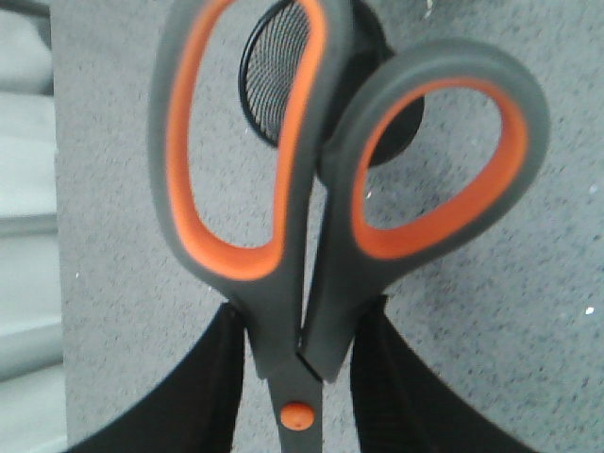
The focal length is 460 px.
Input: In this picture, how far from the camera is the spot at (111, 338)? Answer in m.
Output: I'd estimate 0.445 m.
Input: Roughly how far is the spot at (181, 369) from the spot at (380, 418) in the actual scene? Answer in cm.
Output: It comes to 3.7 cm.
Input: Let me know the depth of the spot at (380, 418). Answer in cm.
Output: About 8.4 cm.
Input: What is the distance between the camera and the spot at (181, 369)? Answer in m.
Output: 0.083 m.
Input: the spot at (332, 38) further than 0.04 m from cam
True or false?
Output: True.
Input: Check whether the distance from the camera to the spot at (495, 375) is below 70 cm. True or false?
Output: True.
